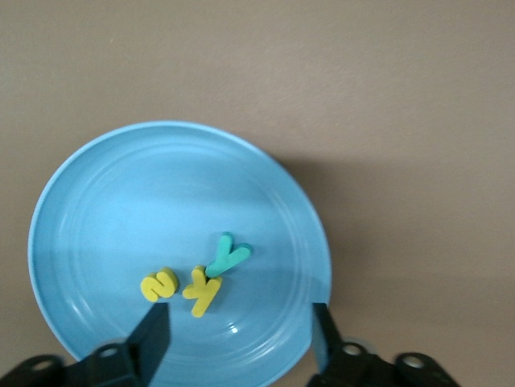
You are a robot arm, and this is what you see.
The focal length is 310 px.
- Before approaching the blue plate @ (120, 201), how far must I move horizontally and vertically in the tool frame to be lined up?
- 8.4cm to the left, 5.5cm up.
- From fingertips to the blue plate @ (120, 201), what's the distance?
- 11.2cm.
